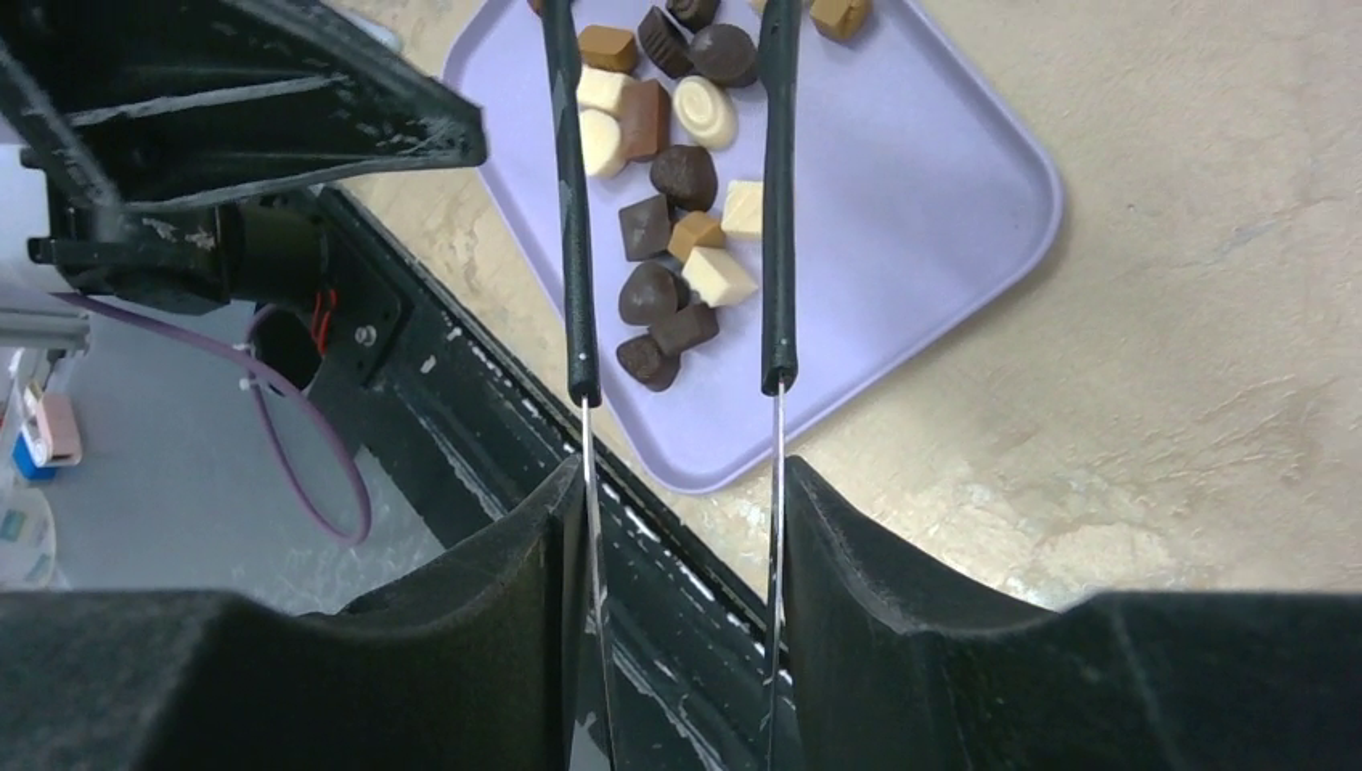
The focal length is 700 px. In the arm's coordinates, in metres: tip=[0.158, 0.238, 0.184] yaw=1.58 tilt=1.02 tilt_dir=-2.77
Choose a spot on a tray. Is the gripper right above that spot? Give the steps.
Tray: pixel (929, 196)
Where the gripper would land: (893, 440)
Error right in the image ≈ 0.018 m
Error up in the image ≈ 0.102 m
Image right, in the arm's axes = (cos(yaw), sin(yaw)) = (cos(1.58), sin(1.58)) = (-0.009, 1.000)
Image up, in the arm's axes = (-sin(yaw), cos(yaw)) = (-1.000, -0.009)
Move = error right × image right + error up × image up = 0.018 × (-0.009, 1.000) + 0.102 × (-1.000, -0.009) = (-0.102, 0.017) m
Target = tip + move = (0.158, 0.238) + (-0.102, 0.017) = (0.056, 0.255) m
Distance to move = √((-0.102)² + 0.017²) = 0.103 m
Lined up (within 0.02 m)? 0.103 ≥ 0.02, so no
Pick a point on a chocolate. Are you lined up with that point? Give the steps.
Chocolate: pixel (683, 177)
Where the gripper would land: (893, 440)
Error right in the image ≈ -0.091 m
Error up in the image ≈ 0.123 m
Image right, in the arm's axes = (cos(yaw), sin(yaw)) = (cos(1.58), sin(1.58)) = (-0.009, 1.000)
Image up, in the arm's axes = (-sin(yaw), cos(yaw)) = (-1.000, -0.009)
Move = error right × image right + error up × image up = -0.091 × (-0.009, 1.000) + 0.123 × (-1.000, -0.009) = (-0.122, -0.092) m
Target = tip + move = (0.158, 0.238) + (-0.122, -0.092) = (0.036, 0.146) m
Distance to move = √((-0.122)² + (-0.092)²) = 0.153 m
Lined up (within 0.02 m)? 0.153 ≥ 0.02, so no
